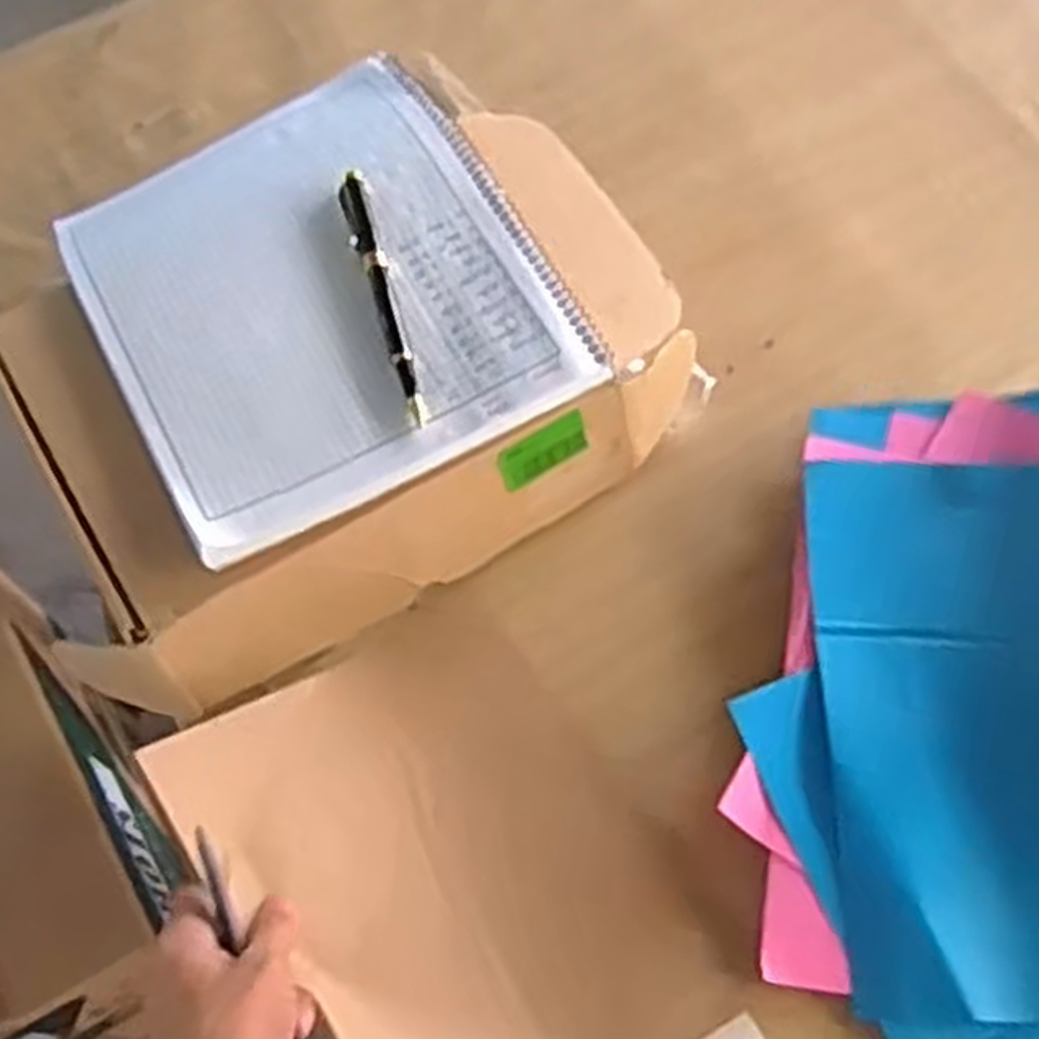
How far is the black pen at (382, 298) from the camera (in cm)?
60.4
